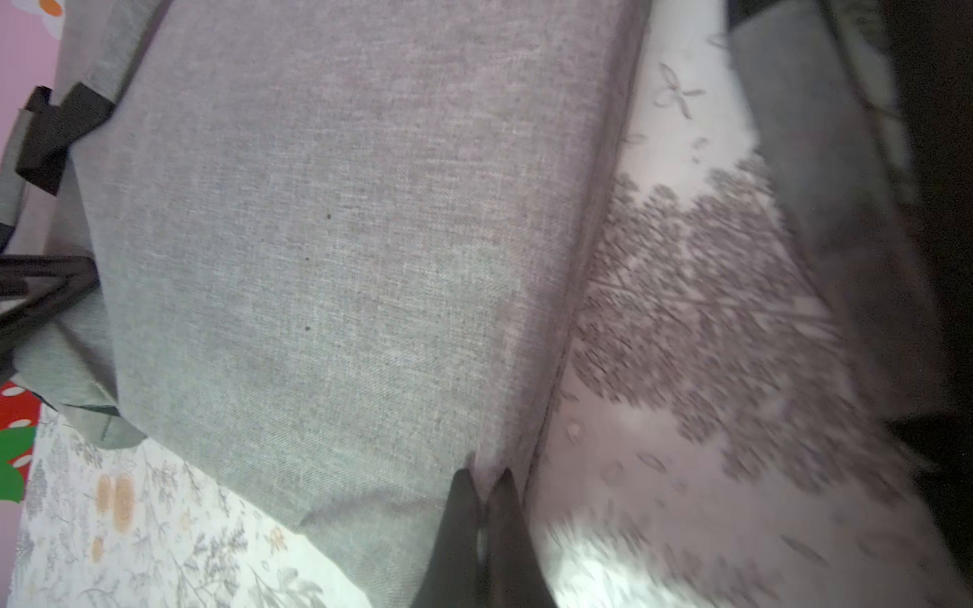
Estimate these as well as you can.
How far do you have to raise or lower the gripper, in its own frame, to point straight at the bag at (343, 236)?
Up: 0.056 m
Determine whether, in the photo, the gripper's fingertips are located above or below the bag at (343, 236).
Below
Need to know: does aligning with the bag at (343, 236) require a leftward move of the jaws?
Yes
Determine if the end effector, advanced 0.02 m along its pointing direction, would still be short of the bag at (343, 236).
Yes
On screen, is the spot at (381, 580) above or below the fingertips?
Below
